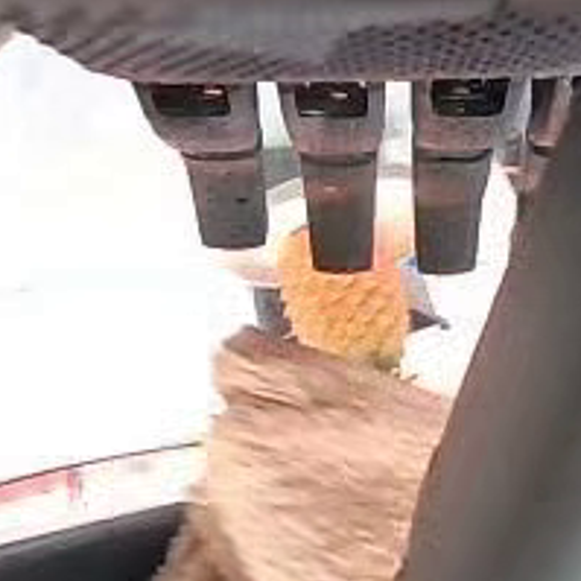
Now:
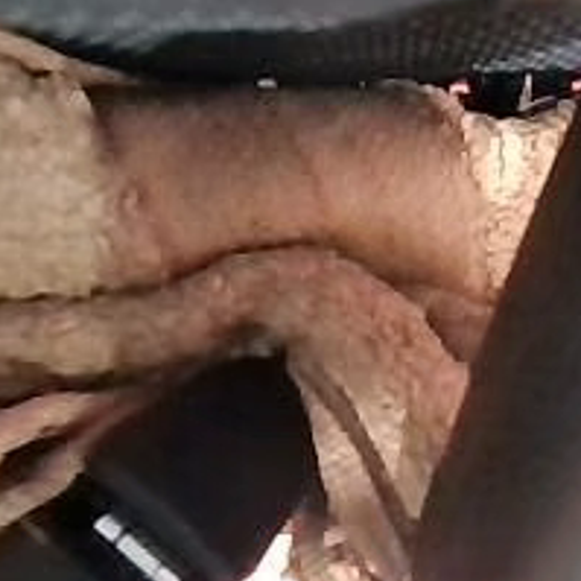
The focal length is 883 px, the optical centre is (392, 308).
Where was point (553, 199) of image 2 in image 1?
on the gripper
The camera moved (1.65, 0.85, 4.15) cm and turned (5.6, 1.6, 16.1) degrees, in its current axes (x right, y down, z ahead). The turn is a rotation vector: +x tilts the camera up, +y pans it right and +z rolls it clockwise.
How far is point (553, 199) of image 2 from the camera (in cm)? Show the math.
In image 1: it moves with the camera, so can't triangulate
Estimated depth: about 6.7 cm
